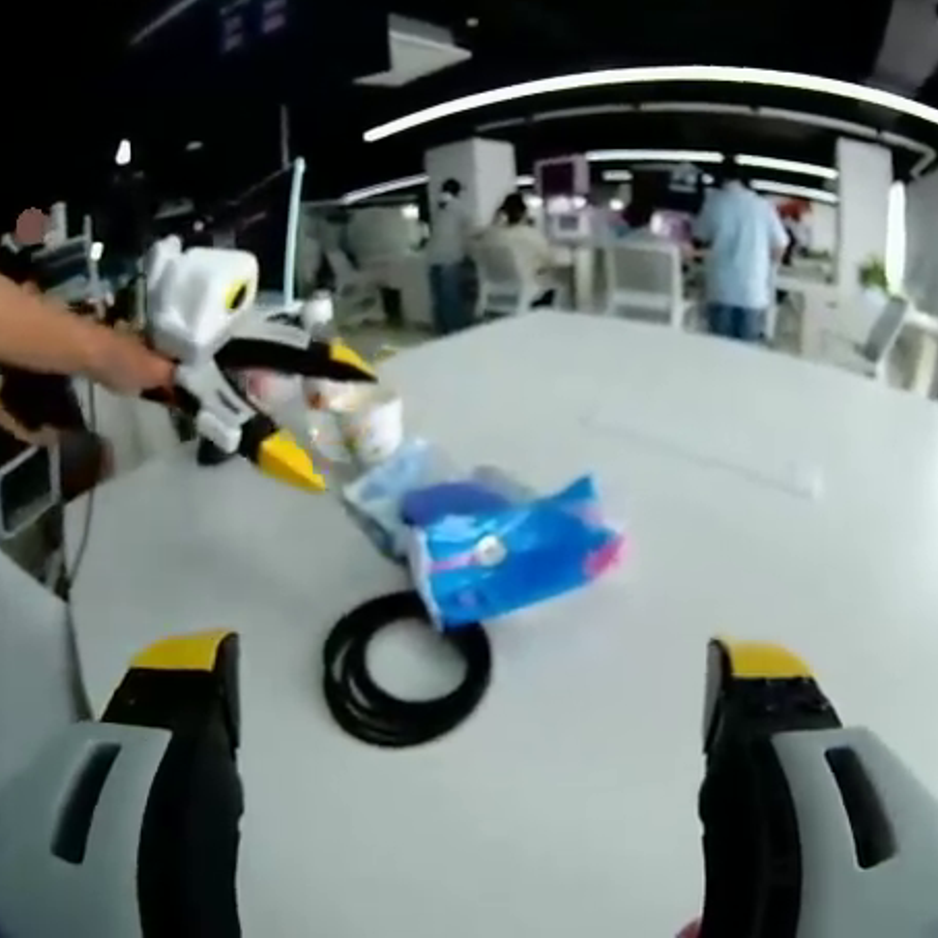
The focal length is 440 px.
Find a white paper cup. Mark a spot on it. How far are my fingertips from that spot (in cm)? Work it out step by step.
Where the fingertips would meet: at (501, 626), depth ≈ 12.8 cm
White paper cup: at (369, 415), depth ≈ 40.2 cm
Ahead = object depth - fingertip depth = 40.2 - 12.8 = 27.4 cm
Right of the fingertips ≈ -10.0 cm
Down from the fingertips ≈ -8.6 cm
Distance = √(ahead² + right² + down²) = √(27.4² + (-10.0)² + (-8.6)²) = 30.4 cm
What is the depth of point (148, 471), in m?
0.497
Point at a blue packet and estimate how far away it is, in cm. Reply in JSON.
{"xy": [479, 566], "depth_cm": 26.8}
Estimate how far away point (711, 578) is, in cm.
28.3
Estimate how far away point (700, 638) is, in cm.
23.8
